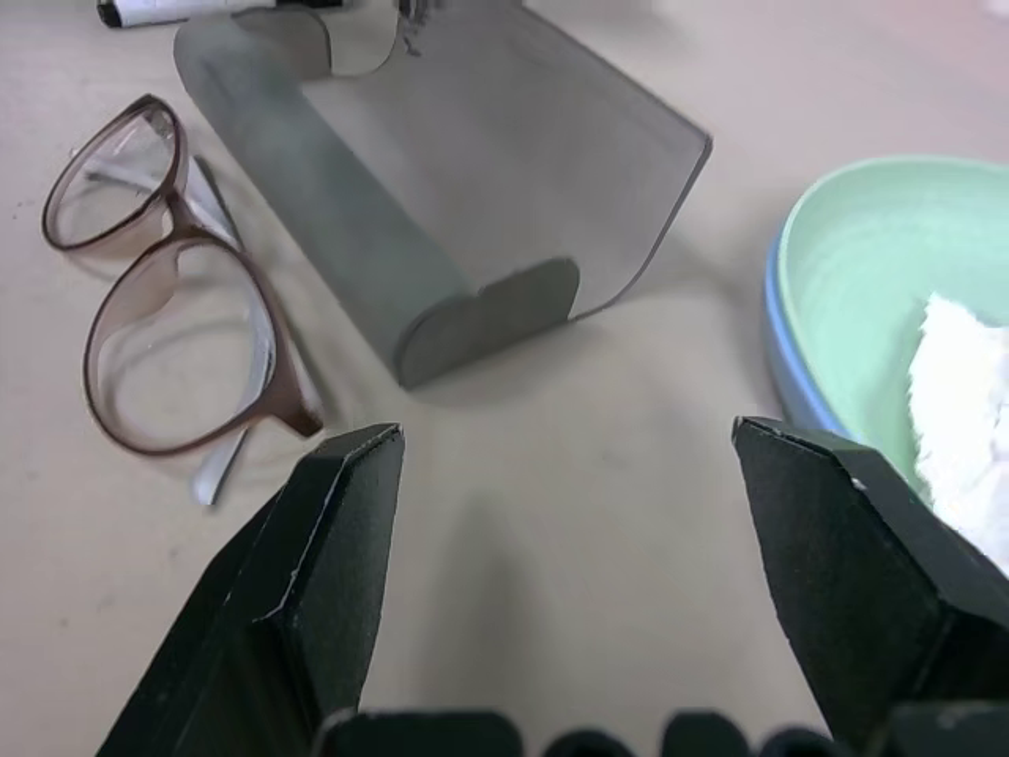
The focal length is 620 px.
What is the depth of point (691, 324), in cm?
19.3
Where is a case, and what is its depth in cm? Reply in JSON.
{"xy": [456, 191], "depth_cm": 21.0}
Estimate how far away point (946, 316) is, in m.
0.192
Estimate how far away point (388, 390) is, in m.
0.159
